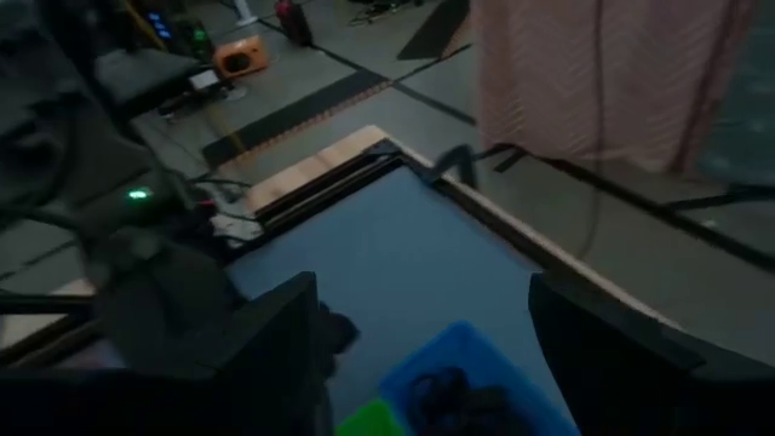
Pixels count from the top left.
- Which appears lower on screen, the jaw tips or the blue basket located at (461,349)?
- the blue basket located at (461,349)
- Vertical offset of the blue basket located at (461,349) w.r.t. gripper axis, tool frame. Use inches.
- down by 8.7 inches
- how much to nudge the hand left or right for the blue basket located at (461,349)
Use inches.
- right by 2.5 inches
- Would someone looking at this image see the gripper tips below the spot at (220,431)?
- no
